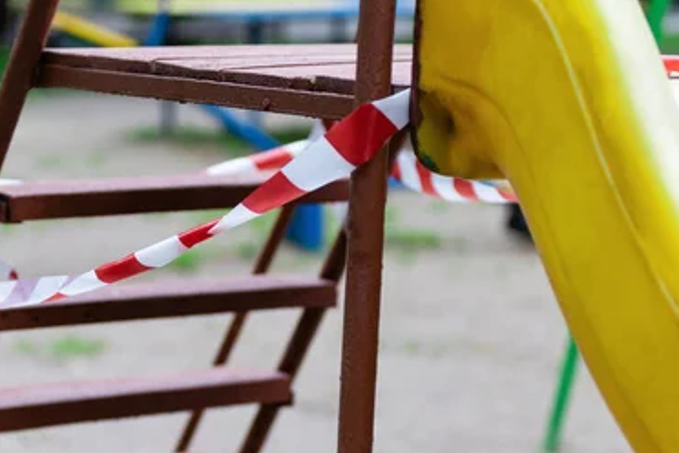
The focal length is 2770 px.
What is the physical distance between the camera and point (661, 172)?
9.57 feet

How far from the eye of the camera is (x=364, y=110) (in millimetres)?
3428

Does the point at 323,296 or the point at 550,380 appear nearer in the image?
the point at 323,296

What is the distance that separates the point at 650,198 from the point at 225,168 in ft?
9.03

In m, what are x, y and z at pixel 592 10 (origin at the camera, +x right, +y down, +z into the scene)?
(0.28, -0.24, 3.06)

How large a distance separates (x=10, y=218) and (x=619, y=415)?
191 centimetres

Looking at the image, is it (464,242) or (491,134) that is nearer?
(491,134)

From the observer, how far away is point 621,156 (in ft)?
9.68

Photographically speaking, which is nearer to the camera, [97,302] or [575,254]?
[575,254]

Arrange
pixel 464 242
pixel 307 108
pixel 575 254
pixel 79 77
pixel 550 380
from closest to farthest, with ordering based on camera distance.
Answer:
pixel 575 254 < pixel 307 108 < pixel 79 77 < pixel 550 380 < pixel 464 242

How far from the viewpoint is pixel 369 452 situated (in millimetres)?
3432

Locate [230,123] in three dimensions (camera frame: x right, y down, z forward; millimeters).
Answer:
(-551, -523, 14045)

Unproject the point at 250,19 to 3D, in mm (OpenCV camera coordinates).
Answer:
(-554, -1296, 17341)

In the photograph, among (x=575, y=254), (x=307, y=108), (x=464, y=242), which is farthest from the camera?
(x=464, y=242)

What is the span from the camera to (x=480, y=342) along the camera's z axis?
420 inches

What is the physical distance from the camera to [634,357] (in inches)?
114

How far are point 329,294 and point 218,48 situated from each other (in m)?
0.63

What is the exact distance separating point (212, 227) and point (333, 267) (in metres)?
1.69

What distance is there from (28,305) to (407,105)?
1.37m

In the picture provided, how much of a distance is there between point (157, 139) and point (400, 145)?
14.3 m

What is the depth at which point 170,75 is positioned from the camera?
13.8ft

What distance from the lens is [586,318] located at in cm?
300

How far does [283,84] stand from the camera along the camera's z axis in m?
3.77
